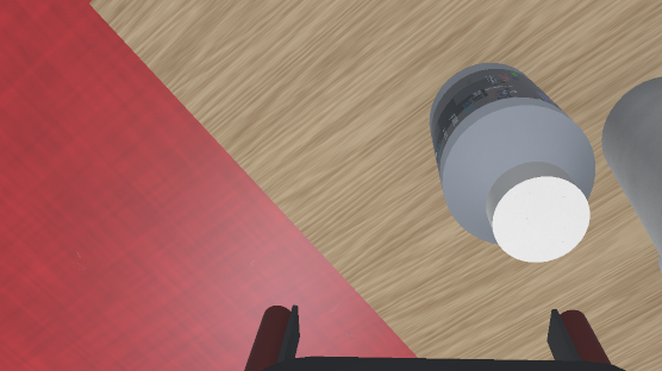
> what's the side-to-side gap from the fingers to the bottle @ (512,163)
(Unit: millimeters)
Lining my fingers up with the bottle @ (512,163) takes a sideways move of 31mm to the right.
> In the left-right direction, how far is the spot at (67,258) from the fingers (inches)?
The TCP must translate sideways to align with the spot at (67,258), by 7.6in to the left.
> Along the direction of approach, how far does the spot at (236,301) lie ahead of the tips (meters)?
The approach-axis offset between the TCP and the spot at (236,301) is 0.157m.
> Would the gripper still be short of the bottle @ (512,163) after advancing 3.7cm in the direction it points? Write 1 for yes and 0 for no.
1
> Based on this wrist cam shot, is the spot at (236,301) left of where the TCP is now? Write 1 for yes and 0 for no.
1
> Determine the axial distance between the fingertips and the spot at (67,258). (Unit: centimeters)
Only counting the approach direction, the spot at (67,258) is forward of the fingertip plane by 15.7cm.
